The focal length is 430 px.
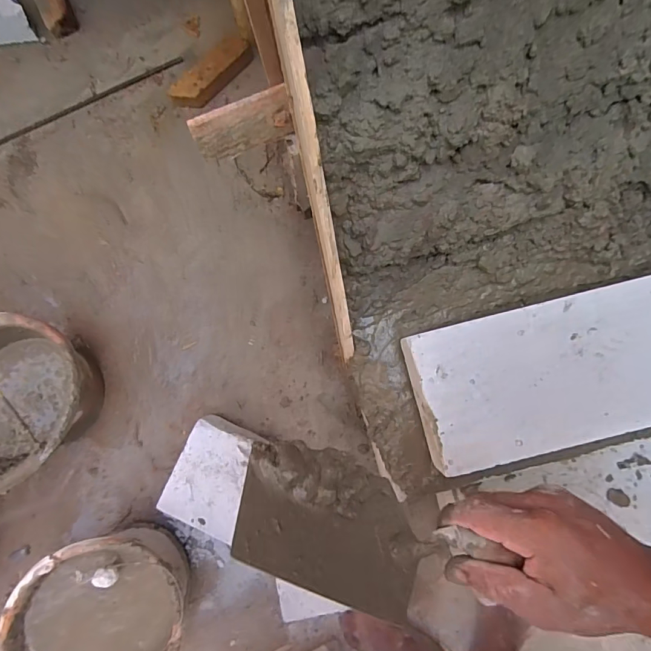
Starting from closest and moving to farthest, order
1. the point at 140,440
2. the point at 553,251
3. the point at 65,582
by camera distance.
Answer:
the point at 553,251
the point at 65,582
the point at 140,440

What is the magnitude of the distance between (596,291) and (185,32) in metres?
1.069

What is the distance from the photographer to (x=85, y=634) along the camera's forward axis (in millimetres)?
742

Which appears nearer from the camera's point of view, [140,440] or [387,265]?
[387,265]

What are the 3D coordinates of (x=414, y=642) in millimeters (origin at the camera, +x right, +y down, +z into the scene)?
(164, 582, 782)

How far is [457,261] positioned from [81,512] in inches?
35.73

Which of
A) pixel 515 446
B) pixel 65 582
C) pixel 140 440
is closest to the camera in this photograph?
pixel 515 446

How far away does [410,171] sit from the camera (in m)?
0.545

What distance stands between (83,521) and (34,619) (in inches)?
7.48

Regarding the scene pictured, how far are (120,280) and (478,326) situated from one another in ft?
2.519

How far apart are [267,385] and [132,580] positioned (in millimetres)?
413

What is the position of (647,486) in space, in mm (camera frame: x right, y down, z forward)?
(532, 266, 703)

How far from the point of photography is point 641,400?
596 mm

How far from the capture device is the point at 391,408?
67.8 cm

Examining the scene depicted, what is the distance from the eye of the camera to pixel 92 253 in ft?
3.118

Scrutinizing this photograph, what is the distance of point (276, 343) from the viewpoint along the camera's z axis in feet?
3.019

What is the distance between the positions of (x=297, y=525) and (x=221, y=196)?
818mm

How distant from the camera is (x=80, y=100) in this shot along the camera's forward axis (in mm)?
1013

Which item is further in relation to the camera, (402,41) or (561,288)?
(561,288)

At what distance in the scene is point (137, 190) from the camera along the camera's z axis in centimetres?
96.5

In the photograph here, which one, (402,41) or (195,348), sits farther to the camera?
(195,348)

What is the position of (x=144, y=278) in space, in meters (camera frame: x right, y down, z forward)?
(-0.400, -0.105, 0.940)

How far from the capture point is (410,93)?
483mm
